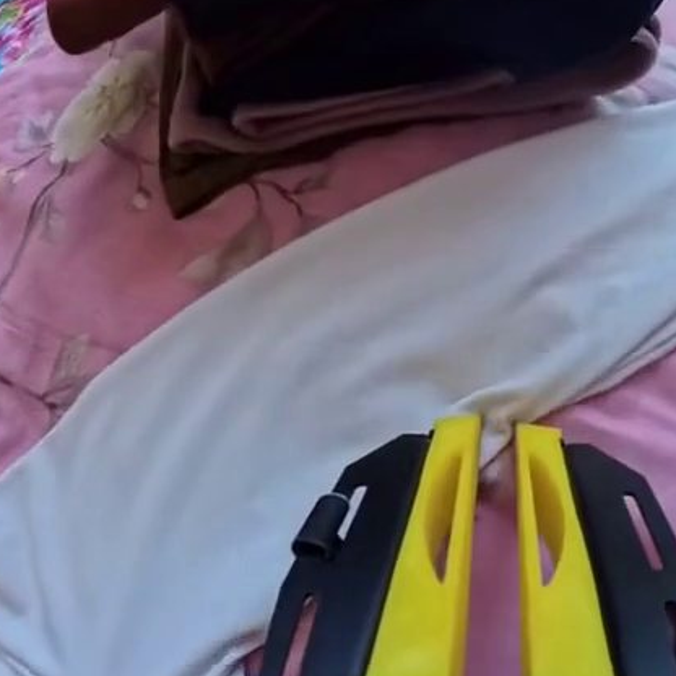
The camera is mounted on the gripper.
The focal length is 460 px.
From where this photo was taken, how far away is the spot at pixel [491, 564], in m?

Somewhere near 0.161 m.

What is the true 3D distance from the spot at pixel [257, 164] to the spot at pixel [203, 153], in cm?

About 3.4 cm apart.

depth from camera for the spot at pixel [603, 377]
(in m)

Approximately 0.180 m.

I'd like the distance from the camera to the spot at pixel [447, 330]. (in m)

The spot at pixel [447, 330] sits about 0.199 m away.

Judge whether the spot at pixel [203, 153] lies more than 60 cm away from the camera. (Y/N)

N

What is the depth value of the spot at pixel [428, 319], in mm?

Close to 202 mm.

